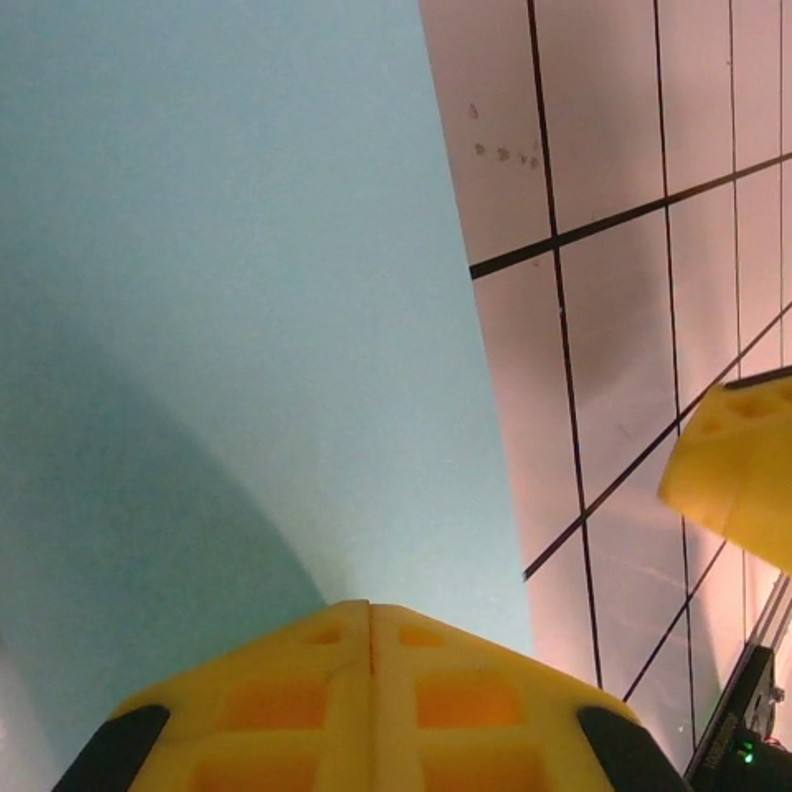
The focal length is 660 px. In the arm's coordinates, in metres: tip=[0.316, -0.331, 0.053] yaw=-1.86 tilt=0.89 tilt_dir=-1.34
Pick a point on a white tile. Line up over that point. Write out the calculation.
White tile: pixel (596, 42)
Spot straight below the gripper: (196, 571)
Offset right in the image: about 0.156 m
Offset up in the image: about 0.149 m
Image right, in the arm's axes = (cos(yaw), sin(yaw)) = (cos(-1.86), sin(-1.86)) = (-0.285, -0.958)
Image up, in the arm's axes = (-sin(yaw), cos(yaw)) = (0.958, -0.285)
Move = offset right * image right + offset up * image up = 0.156 * (-0.285, -0.958) + 0.149 * (0.958, -0.285) = (0.098, -0.192) m
Target = tip + move = (0.316, -0.331) + (0.098, -0.192) = (0.414, -0.523) m
Length of the move = sqrt(0.098^2 + (-0.192)^2) = 0.216 m
Lined up already (within 0.02 m)? 0.216 >= 0.02, so no
